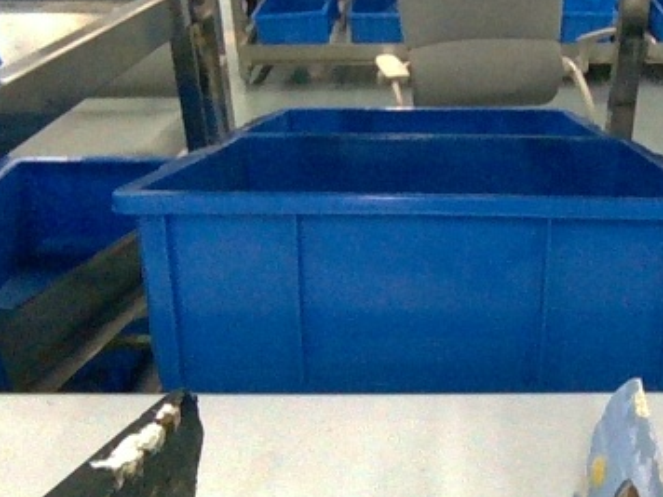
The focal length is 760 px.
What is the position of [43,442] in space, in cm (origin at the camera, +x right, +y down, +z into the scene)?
(-18.4, 12.6, 52.1)

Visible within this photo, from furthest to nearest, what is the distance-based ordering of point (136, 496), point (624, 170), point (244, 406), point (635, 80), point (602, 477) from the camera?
point (635, 80) > point (624, 170) > point (244, 406) > point (602, 477) > point (136, 496)

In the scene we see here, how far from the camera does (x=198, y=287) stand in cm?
59.7

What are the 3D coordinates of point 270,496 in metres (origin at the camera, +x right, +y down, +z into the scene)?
(-0.035, 0.150, 0.464)

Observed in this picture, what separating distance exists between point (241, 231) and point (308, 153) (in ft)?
1.110

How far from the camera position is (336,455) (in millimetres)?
489

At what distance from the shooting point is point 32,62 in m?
0.785

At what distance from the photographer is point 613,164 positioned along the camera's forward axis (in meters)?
0.827

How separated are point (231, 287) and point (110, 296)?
1.040 ft

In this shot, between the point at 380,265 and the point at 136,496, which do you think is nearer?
the point at 136,496

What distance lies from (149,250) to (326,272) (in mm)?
134

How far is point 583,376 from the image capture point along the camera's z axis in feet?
1.892

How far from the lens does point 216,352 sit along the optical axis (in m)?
0.613

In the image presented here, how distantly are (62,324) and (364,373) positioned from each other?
1.085ft

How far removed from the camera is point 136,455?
0.085m

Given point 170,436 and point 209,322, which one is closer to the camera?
point 170,436

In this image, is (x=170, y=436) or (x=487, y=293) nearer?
(x=170, y=436)

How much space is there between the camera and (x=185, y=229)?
1.913 feet

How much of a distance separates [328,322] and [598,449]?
1.061ft

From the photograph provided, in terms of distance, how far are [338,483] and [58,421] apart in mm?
199

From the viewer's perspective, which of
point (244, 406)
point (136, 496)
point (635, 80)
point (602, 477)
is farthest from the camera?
point (635, 80)

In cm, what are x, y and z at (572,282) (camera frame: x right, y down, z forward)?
(18.3, 2.6, 55.2)

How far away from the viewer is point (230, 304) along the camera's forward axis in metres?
0.598
